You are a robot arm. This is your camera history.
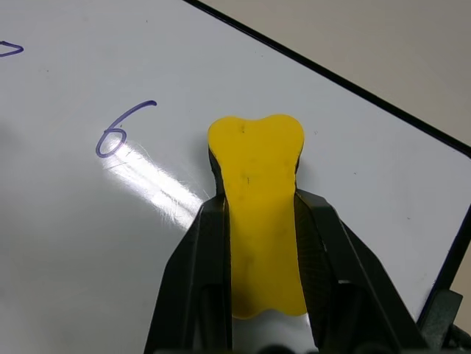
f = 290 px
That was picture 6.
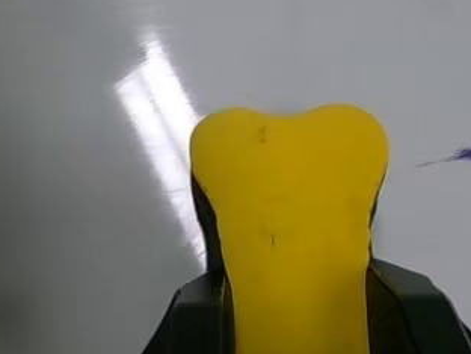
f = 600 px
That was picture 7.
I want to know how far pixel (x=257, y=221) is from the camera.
About 10.1 cm

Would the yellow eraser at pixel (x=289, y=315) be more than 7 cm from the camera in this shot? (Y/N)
Y

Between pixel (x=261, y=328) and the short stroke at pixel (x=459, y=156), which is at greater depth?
The short stroke at pixel (x=459, y=156)

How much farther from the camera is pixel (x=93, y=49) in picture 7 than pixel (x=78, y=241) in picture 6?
2.4 cm

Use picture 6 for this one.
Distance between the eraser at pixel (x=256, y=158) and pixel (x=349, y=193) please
About 4.8 cm

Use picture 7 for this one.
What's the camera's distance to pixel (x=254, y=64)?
About 14.4 cm

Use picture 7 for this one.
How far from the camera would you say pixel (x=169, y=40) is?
About 14.5 cm

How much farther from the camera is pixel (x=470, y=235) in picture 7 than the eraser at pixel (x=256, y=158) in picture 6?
2.6 cm

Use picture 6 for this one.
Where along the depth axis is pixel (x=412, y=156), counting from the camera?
About 13.1 cm

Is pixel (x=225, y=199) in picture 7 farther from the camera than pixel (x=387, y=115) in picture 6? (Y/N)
N

